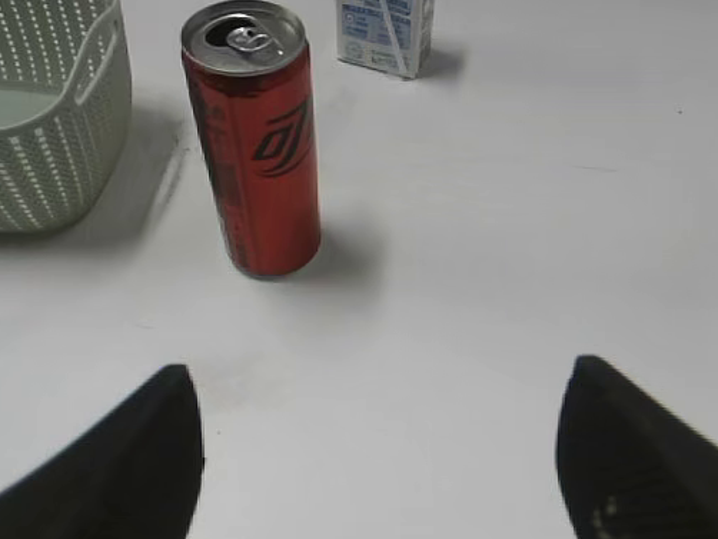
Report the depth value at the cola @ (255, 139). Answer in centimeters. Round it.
approx. 31 cm
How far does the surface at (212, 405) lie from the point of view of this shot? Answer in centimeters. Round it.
approx. 34 cm
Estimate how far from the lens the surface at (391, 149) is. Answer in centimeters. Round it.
approx. 45 cm
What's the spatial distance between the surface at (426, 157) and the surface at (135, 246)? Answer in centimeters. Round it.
approx. 18 cm
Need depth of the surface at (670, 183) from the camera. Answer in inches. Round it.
approx. 16 in
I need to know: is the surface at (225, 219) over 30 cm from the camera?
yes
